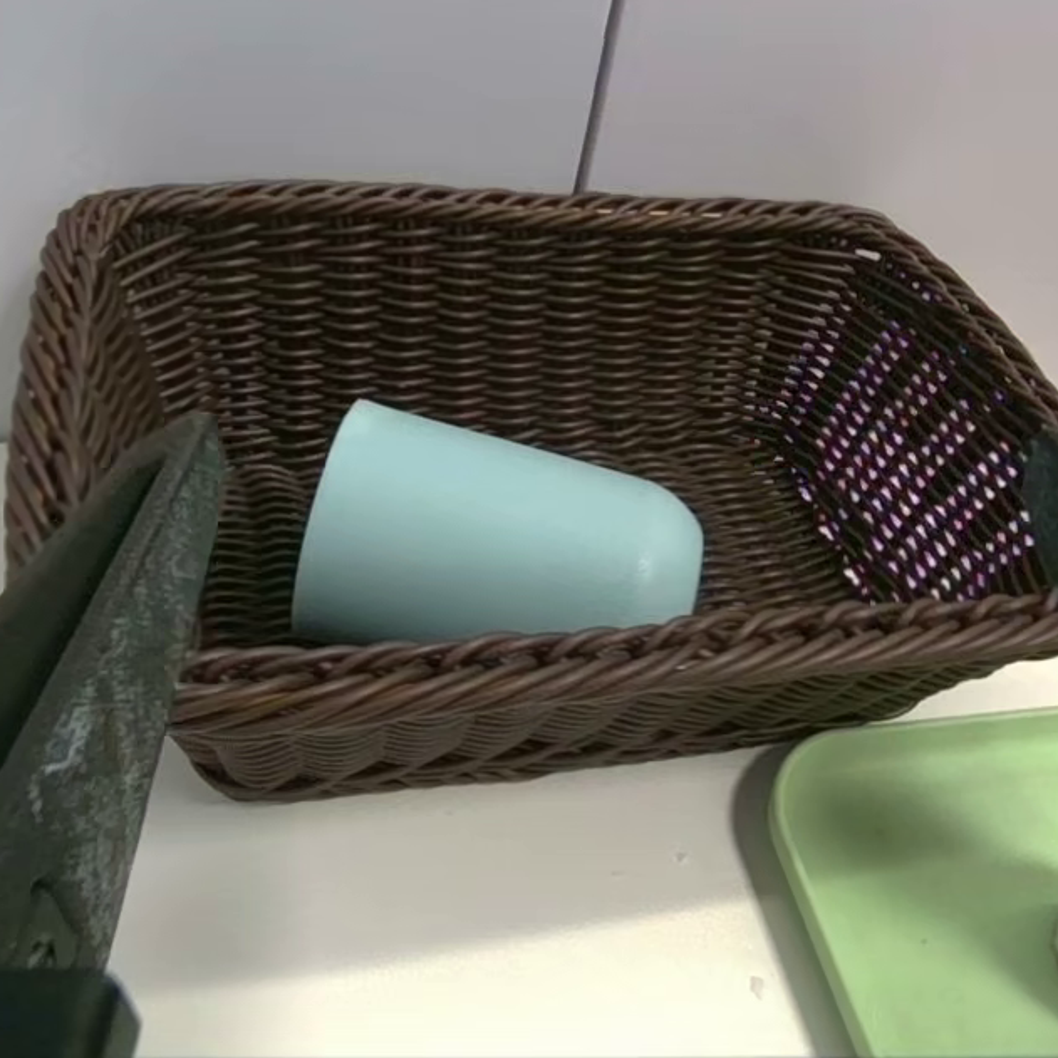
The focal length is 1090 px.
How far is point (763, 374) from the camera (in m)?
0.429
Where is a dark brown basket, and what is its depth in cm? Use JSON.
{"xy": [730, 344], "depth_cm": 41.9}
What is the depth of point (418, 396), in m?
0.395
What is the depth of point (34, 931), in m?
0.072
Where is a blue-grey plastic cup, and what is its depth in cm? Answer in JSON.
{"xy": [477, 534], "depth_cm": 28.3}
